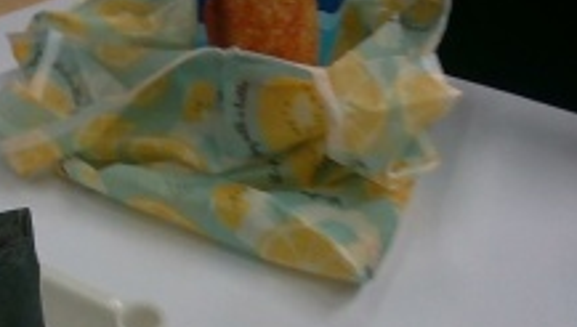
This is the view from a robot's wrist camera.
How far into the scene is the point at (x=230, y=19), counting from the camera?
29.2 cm.

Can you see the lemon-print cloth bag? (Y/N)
Y.

